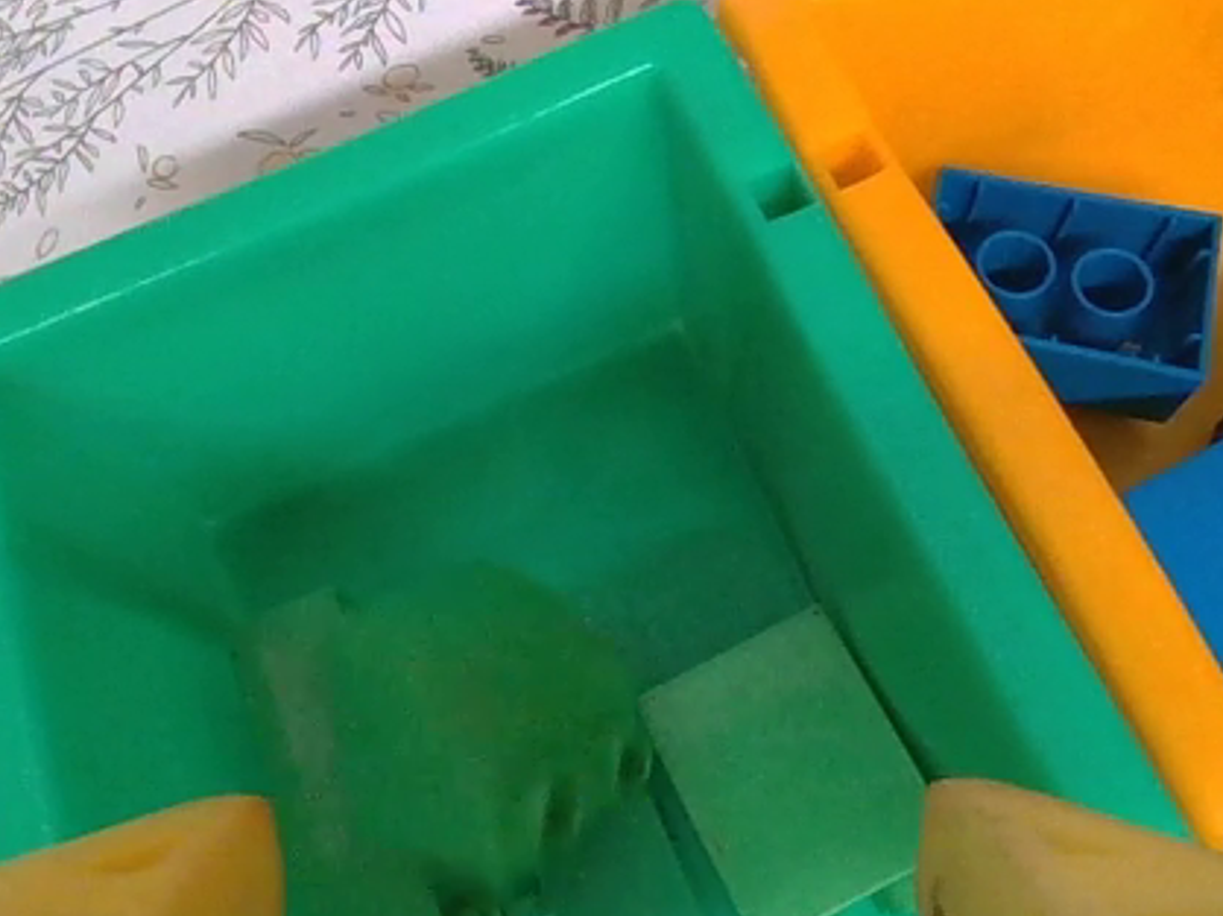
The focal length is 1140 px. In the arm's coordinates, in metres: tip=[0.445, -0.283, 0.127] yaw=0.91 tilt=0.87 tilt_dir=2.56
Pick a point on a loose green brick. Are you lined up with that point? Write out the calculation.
Loose green brick: at (466, 736)
Spot straight below the gripper: (649, 881)
Offset right in the picture ≈ -0.024 m
Offset up in the picture ≈ 0.019 m
Picture right, in the arm's axes = (cos(yaw), sin(yaw)) = (cos(0.91), sin(0.91)) = (0.614, 0.790)
Picture up, in the arm's axes = (-sin(yaw), cos(yaw)) = (-0.790, 0.614)
Move = offset right × picture right + offset up × picture up = -0.024 × (0.614, 0.790) + 0.019 × (-0.790, 0.614) = (-0.030, -0.007) m
New position = tip + move = (0.445, -0.283) + (-0.030, -0.007) = (0.415, -0.290) m
Length of the move = √((-0.030)² + (-0.007)²) = 0.031 m
Lined up (within 0.02 m)? 0.031 ≥ 0.02, so no
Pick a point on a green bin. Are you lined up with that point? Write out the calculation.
Green bin: at (71, 428)
Spot straight below the gripper: (649, 881)
Offset right in the picture ≈ -0.081 m
Offset up in the picture ≈ 0.061 m
Picture right, in the arm's axes = (cos(yaw), sin(yaw)) = (cos(0.91), sin(0.91)) = (0.614, 0.790)
Picture up, in the arm's axes = (-sin(yaw), cos(yaw)) = (-0.790, 0.614)
Move = offset right × picture right + offset up × picture up = -0.081 × (0.614, 0.790) + 0.061 × (-0.790, 0.614) = (-0.098, -0.027) m
New position = tip + move = (0.445, -0.283) + (-0.098, -0.027) = (0.347, -0.310) m
Length of the move = √((-0.098)² + (-0.027)²) = 0.102 m
Lined up (within 0.02 m)? 0.102 ≥ 0.02, so no
